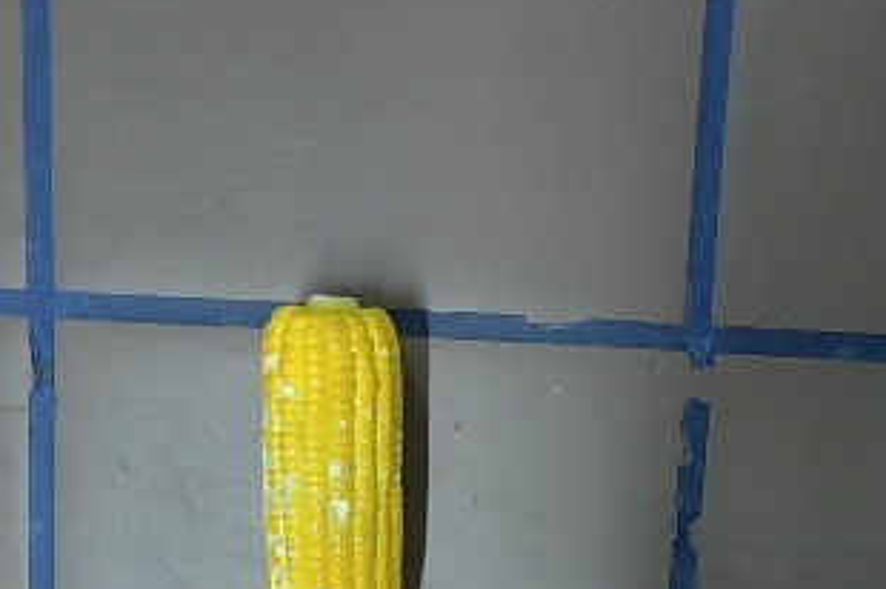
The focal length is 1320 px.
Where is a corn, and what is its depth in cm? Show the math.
Position in the image: (332, 347)
Edges: (268, 554), (402, 551)
Size in the image = sqrt((402 - 268)^2 + (554 - 551)^2) = 134 px
True size: about 4.7 cm
Distance from the camera = focal length * true size / size in the image = 1320 * 4.7 / 134 = 46.3 cm
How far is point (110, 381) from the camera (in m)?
0.483
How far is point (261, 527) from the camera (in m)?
0.491
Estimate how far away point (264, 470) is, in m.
0.465
